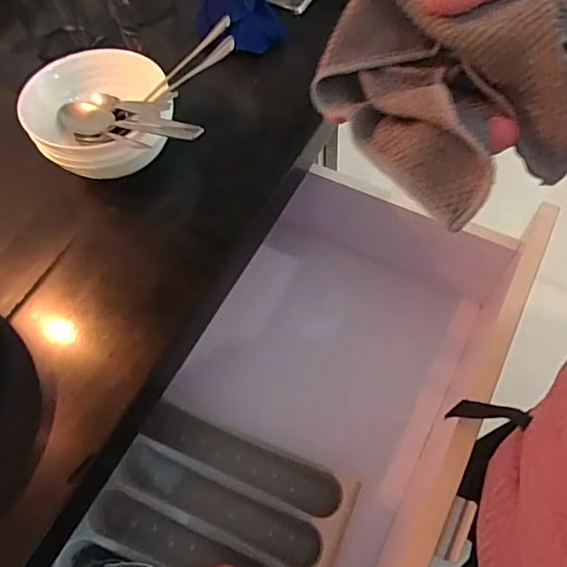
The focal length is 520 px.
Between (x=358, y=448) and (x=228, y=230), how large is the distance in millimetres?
324

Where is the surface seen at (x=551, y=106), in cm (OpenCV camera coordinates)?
(11.3, -7.5, 22.0)

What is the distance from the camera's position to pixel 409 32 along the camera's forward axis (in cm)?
25.5

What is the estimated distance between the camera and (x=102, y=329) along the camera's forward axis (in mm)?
476

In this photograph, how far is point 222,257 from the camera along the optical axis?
1.760ft

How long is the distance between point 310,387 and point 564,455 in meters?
0.448

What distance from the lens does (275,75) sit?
61.0 cm

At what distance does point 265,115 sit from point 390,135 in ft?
1.250

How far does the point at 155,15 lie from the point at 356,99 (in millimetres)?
545

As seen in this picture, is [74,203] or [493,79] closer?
[493,79]

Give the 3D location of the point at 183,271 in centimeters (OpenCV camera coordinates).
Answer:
(-10.0, -1.2, 51.9)

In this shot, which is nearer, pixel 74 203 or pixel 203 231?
pixel 203 231

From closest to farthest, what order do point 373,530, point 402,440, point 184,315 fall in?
point 184,315, point 373,530, point 402,440

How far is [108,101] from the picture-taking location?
0.528 metres

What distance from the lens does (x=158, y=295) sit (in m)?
0.503

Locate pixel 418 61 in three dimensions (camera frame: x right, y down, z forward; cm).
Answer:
(6.7, -11.0, 25.7)

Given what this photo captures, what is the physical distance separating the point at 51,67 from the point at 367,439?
0.553m

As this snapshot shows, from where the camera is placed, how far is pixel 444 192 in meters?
0.220

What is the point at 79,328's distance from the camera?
18.60 inches

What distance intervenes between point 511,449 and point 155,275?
34.4cm

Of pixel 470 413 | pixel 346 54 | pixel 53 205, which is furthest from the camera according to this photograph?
pixel 53 205

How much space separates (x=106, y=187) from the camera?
53.0 centimetres

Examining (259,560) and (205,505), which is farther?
(205,505)
